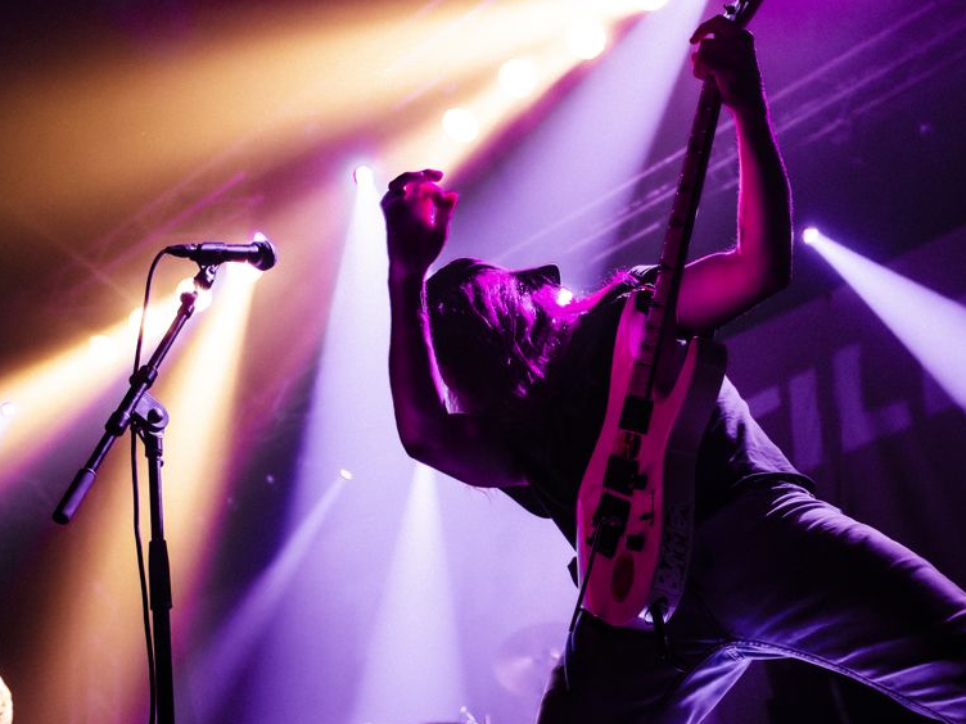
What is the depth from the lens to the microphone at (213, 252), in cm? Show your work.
Edge pixels: (164, 249), (277, 255)
Physical size across the line of sight ≈ 34.2 cm
Size in the image = √((277 − 164)² + (255 − 249)²) = 113 px
Focal length ≈ 930 px
Distance from the camera = focal length × physical size ÷ size in the image = 930 × 34.2 ÷ 113 = 281.5 cm
